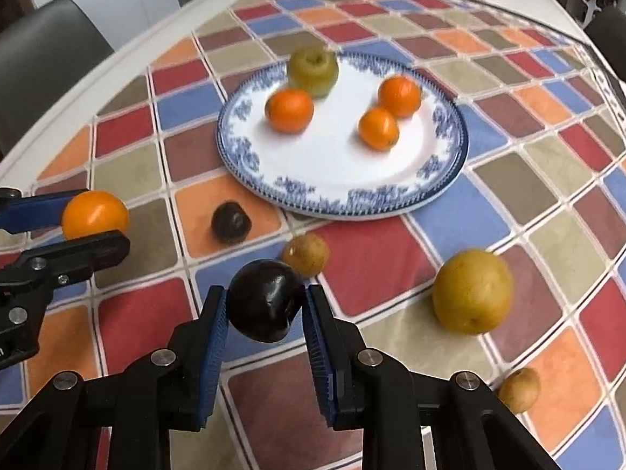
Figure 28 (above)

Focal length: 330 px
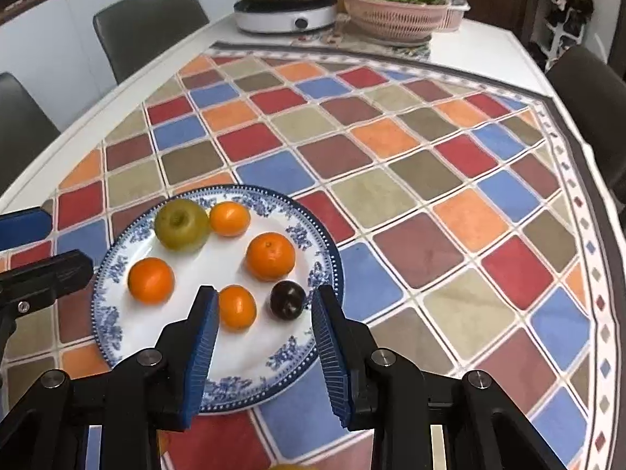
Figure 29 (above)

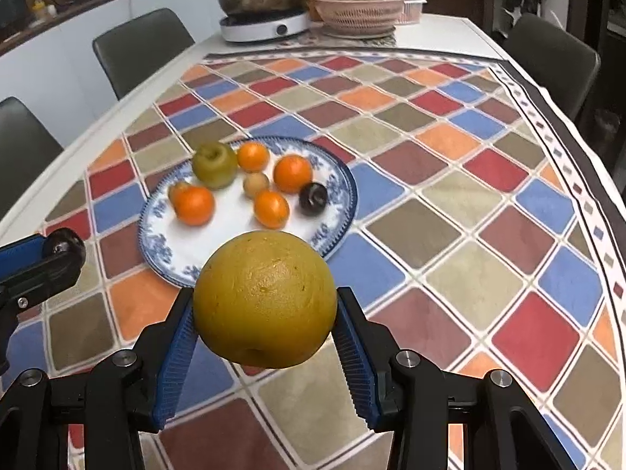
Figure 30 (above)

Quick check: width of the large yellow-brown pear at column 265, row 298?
approx. 1.9 inches
